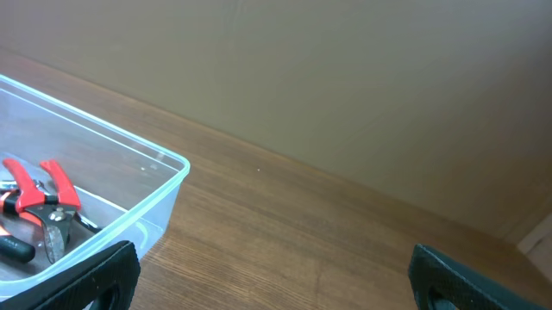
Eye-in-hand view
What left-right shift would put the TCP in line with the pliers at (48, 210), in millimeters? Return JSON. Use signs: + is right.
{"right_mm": -219}
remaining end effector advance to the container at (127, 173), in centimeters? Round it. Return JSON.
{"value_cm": 21}
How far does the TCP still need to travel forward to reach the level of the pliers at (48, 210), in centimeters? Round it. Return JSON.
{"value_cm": 15}
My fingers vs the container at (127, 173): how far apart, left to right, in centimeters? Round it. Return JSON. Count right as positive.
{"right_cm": -17}
